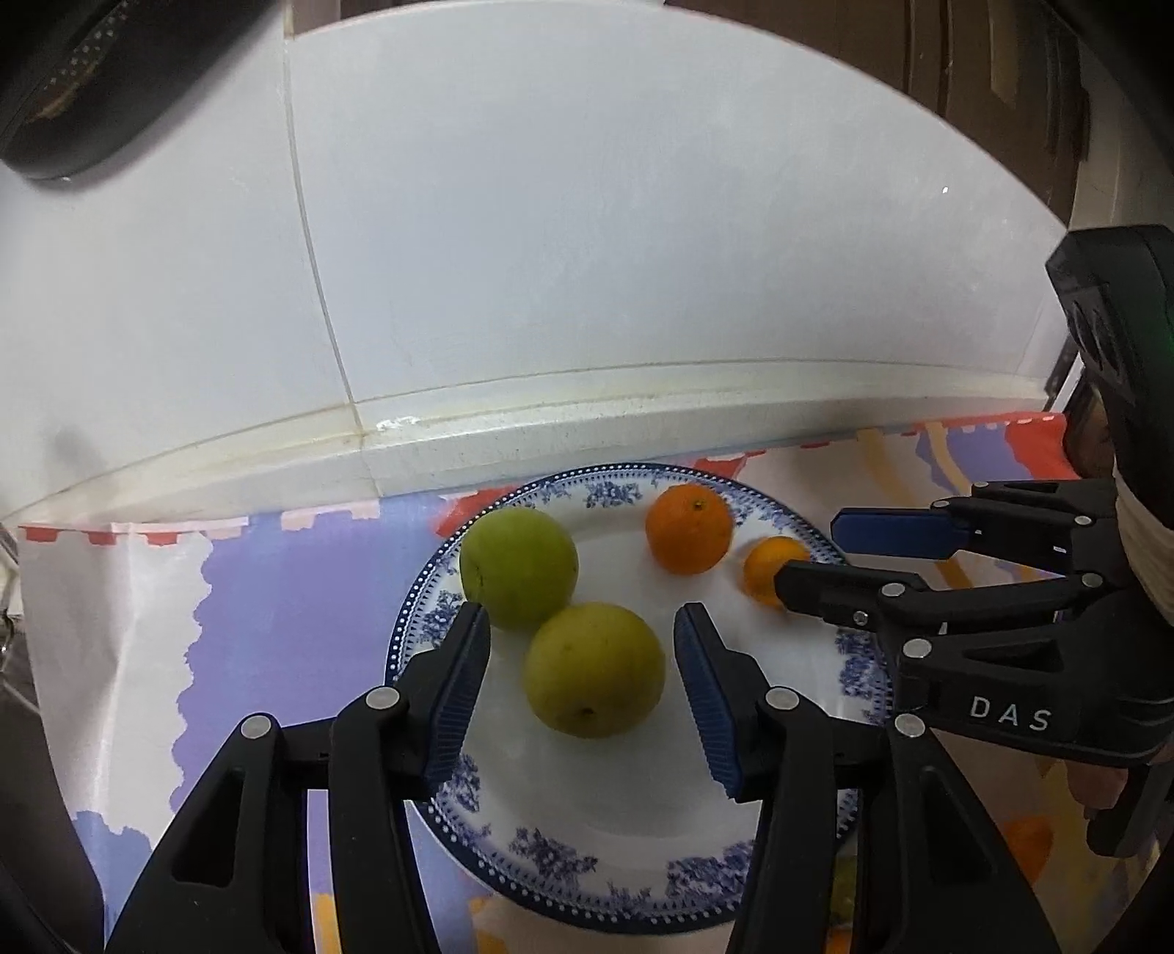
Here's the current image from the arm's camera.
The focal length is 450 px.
Operator: If the small orange at x=690, y=521 and the green fruit at x=593, y=677 swapped places, would the small orange at x=690, y=521 end up closer to the camera than it is now?
Robot: yes
Operator: First claim: the green fruit at x=593, y=677 is closer to the camera than the small orange at x=690, y=521. Second claim: the small orange at x=690, y=521 is closer to the camera than the green fruit at x=593, y=677. Which should be accepted, the second claim or the first claim?
Robot: the first claim
